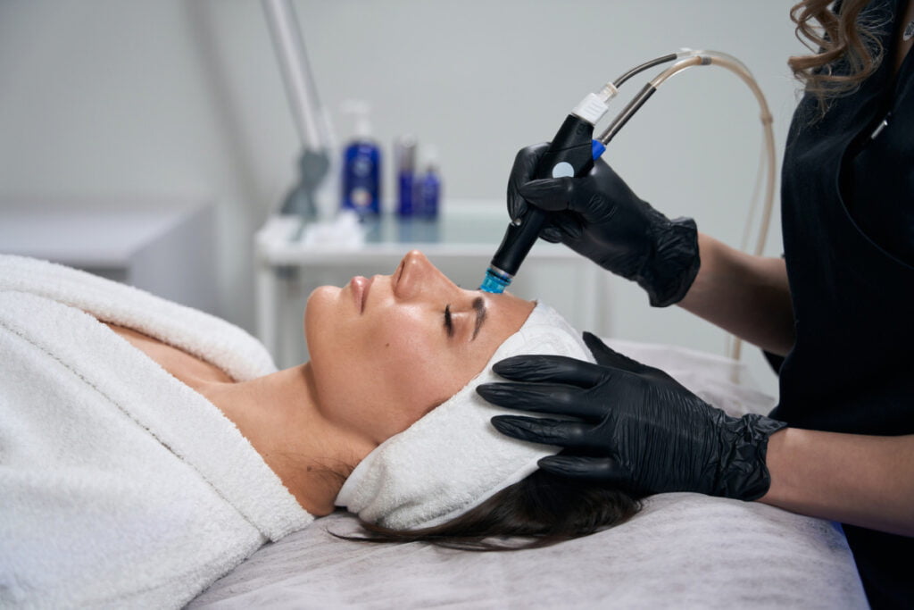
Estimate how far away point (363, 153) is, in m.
2.279
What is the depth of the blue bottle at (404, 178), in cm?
230.1
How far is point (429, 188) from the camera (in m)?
2.289
